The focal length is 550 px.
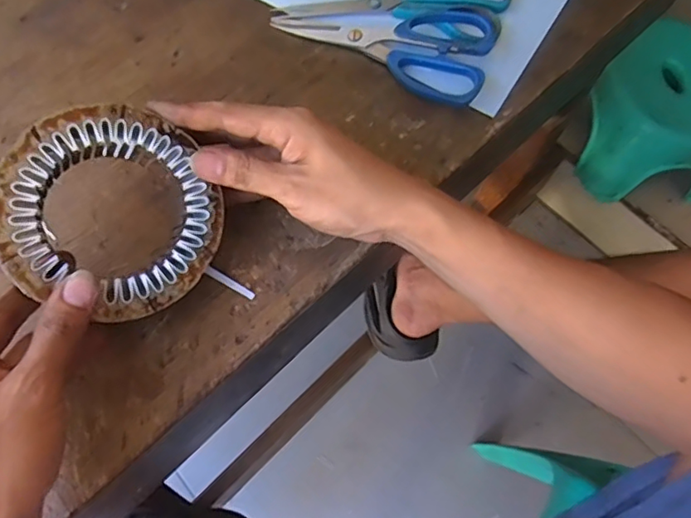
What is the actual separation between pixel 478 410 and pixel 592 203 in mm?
460

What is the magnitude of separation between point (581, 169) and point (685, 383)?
714mm

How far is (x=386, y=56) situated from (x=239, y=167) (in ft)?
0.599

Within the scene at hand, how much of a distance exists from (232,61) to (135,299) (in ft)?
0.725

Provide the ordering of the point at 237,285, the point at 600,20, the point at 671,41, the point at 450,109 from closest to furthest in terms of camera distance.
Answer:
the point at 237,285
the point at 450,109
the point at 600,20
the point at 671,41

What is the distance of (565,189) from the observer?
1119mm

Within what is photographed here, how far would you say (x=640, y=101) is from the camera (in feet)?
2.832

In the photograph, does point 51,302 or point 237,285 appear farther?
point 237,285

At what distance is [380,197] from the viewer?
328 millimetres

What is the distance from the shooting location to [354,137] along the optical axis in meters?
0.419

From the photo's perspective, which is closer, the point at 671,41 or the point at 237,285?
the point at 237,285

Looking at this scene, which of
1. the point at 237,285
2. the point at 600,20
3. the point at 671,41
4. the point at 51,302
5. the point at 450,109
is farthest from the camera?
the point at 671,41

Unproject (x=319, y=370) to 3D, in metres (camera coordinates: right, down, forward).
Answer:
(-0.047, 0.196, 1.023)

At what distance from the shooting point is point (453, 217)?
13.26 inches

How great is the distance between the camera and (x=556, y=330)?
0.350 metres

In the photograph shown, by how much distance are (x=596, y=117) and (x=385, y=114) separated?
0.655 metres

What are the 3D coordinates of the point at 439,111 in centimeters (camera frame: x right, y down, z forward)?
(7.4, -11.8, 43.0)

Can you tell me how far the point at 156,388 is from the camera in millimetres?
341

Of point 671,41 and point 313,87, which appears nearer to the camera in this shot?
point 313,87

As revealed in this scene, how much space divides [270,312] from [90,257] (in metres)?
0.127

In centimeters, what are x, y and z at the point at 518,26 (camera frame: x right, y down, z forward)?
(14.9, -20.2, 46.4)

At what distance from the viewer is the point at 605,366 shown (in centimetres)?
35.0

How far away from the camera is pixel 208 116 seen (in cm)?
32.4
